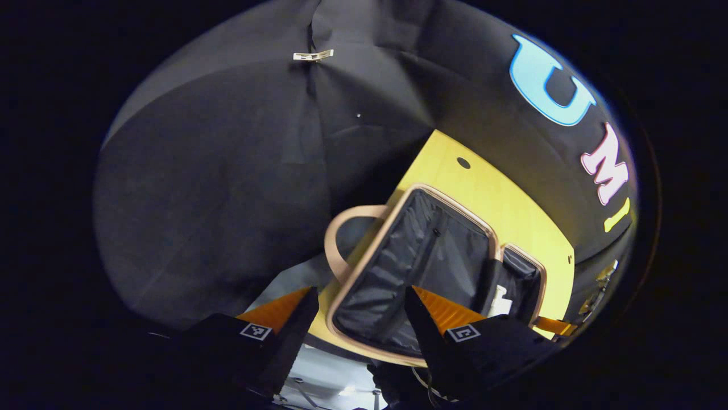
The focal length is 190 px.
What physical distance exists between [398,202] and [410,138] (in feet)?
1.53

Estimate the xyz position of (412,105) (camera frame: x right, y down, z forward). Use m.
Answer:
(0.147, -0.391, 0.510)

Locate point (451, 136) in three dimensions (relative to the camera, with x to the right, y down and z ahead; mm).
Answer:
(304, -296, 572)

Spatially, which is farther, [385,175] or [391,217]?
[385,175]

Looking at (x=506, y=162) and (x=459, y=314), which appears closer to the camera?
(x=459, y=314)

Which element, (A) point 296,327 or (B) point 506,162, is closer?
(A) point 296,327

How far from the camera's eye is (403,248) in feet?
0.89

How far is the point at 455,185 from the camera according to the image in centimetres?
47.1

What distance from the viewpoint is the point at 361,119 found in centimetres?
54.8

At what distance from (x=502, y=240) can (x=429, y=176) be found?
0.957 feet

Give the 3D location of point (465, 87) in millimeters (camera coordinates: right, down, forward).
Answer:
(280, -394, 357)

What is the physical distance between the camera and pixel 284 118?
360 millimetres

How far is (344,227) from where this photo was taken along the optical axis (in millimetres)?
288

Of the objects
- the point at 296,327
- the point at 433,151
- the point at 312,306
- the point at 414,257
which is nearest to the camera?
the point at 296,327

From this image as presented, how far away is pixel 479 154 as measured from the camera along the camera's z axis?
21.91 inches

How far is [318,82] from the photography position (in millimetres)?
352

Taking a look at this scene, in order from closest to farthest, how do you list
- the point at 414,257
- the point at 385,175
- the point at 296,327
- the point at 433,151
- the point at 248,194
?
the point at 296,327 < the point at 414,257 < the point at 248,194 < the point at 433,151 < the point at 385,175

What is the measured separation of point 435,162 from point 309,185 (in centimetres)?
38.7

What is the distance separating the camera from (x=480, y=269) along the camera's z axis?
0.27 metres

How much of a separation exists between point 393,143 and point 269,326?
721 mm

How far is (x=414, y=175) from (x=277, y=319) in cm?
45.2

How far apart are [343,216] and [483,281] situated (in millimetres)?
281

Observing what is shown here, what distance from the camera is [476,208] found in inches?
17.35
